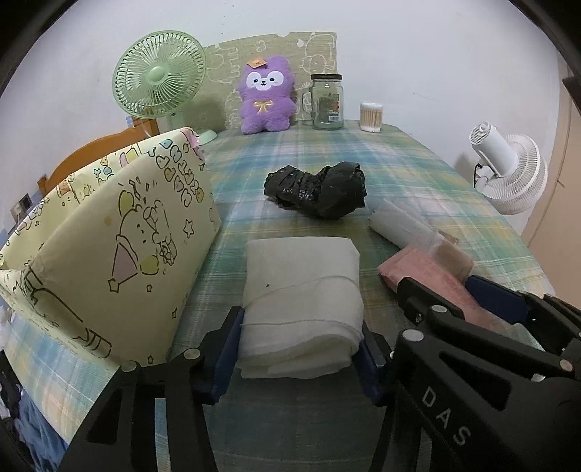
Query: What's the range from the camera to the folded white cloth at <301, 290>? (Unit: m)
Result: 0.097 meters.
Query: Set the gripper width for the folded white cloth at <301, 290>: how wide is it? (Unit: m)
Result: 0.055 meters.
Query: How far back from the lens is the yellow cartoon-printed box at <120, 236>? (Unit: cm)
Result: 7.6 centimeters.
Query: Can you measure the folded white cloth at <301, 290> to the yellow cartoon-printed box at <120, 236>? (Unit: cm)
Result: 8.4 centimeters.
